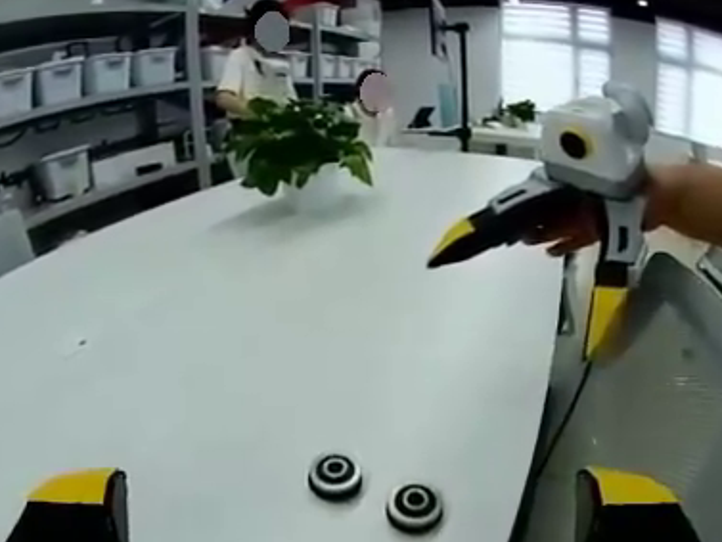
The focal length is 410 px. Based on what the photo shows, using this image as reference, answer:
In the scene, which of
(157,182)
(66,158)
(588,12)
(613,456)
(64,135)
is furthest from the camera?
(588,12)

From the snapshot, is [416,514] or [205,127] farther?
[205,127]

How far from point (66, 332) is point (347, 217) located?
2.165 feet

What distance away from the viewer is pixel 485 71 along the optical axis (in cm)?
485.6

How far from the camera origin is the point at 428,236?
2.693 ft

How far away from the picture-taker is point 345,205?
1.06 meters

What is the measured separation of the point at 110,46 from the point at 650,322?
3195 millimetres

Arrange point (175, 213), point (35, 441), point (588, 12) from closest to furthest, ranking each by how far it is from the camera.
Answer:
point (35, 441) → point (175, 213) → point (588, 12)

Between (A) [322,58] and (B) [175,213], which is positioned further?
(A) [322,58]

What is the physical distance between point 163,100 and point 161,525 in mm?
3045

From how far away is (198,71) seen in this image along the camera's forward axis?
7.489 ft

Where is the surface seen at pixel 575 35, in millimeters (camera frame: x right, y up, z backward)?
(2790, 3156, -4161)

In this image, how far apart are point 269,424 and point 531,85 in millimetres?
5597

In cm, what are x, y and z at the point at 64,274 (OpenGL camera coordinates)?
(-67.8, 0.0, -74.8)

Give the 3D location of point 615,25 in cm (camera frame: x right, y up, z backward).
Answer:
(328.0, 326.5, -381.5)

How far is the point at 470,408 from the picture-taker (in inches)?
14.70

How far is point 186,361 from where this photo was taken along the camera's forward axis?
46.1cm

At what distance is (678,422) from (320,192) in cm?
89.7

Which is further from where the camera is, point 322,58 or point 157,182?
point 322,58

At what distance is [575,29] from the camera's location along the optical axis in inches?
162.72

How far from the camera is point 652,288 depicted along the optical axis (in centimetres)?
30.4

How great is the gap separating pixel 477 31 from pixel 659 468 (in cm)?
583.6

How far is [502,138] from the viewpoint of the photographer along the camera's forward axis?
3180 mm
